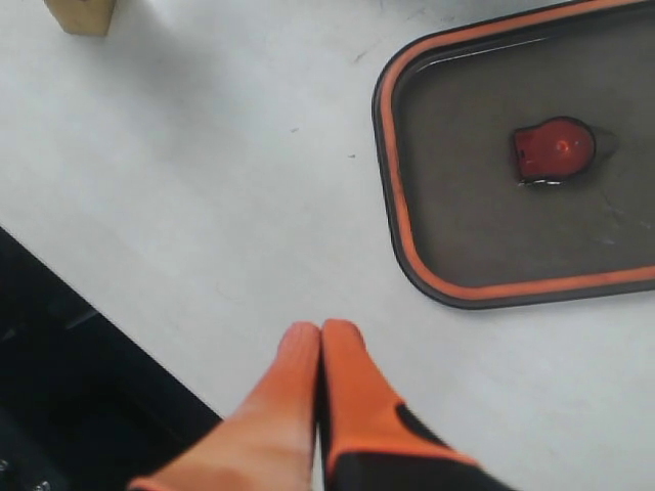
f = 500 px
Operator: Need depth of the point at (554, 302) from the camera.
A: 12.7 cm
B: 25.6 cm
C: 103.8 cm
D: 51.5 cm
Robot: B
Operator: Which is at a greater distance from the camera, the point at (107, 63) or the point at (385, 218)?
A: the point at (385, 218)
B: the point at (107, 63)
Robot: B
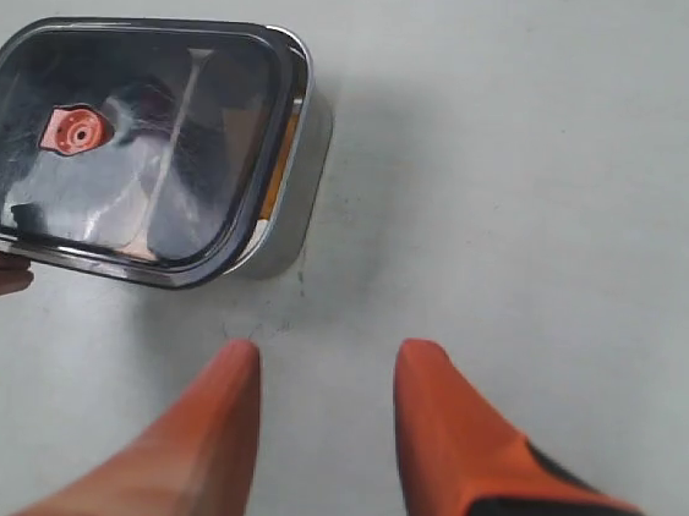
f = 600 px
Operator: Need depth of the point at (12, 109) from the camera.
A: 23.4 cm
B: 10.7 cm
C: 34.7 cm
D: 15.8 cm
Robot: C
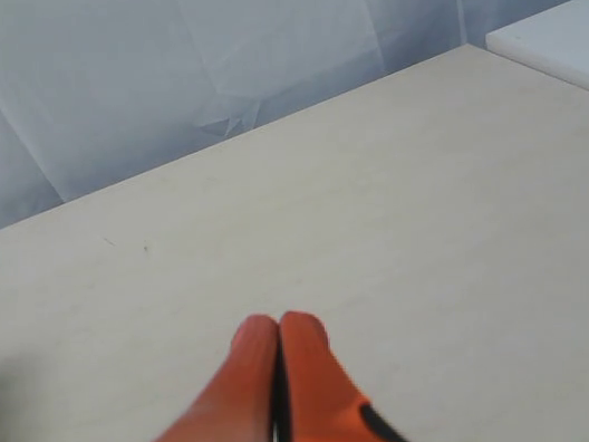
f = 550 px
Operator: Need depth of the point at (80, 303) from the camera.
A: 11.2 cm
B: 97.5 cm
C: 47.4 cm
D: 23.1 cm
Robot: C
